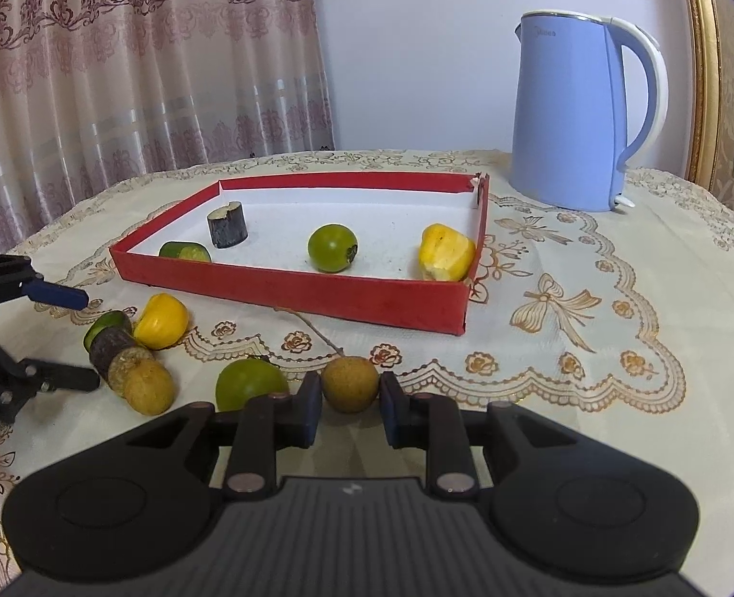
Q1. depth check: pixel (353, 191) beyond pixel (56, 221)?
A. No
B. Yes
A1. A

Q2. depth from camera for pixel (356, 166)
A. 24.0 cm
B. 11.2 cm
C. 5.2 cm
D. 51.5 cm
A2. D

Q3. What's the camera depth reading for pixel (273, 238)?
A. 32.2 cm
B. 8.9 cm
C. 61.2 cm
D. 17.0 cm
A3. A

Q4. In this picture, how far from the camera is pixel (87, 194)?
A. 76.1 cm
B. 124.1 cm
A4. A

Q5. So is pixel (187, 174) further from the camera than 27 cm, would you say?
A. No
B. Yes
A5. B

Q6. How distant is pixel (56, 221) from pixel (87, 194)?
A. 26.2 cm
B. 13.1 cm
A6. A

